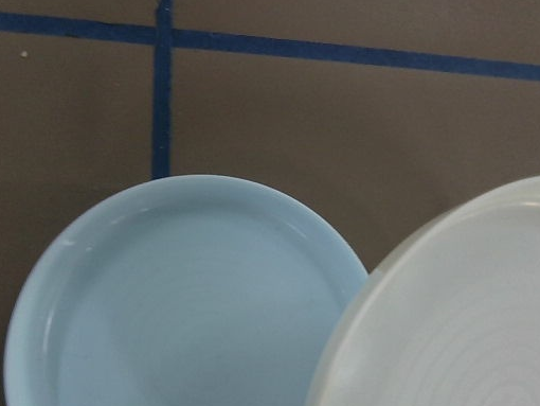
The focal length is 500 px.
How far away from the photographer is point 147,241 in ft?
0.77

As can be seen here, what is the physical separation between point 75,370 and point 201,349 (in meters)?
0.06

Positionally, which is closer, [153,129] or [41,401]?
[41,401]

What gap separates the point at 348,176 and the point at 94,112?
0.14m

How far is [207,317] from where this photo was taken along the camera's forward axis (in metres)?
0.24

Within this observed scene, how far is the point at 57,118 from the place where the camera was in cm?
25.6

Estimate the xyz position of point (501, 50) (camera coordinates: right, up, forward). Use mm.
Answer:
(136, 89, 298)

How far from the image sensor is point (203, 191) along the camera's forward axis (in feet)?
0.77

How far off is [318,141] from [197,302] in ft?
0.36

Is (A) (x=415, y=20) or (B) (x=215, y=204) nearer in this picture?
(B) (x=215, y=204)

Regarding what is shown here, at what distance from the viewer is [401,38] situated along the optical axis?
0.947 ft

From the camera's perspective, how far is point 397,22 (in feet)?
0.95

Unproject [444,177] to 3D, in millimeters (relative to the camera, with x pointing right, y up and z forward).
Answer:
(99, 14, 287)

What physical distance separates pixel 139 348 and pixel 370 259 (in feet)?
0.43

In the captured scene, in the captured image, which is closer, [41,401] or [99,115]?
[41,401]

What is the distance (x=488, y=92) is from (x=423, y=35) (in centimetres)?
5.1

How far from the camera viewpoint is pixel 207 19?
0.893 ft

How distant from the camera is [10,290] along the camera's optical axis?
24.6 cm

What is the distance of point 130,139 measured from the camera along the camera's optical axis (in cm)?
26.1

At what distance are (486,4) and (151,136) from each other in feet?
0.68

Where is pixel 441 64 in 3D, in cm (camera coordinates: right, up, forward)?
(9.8, 7.9, 29.1)
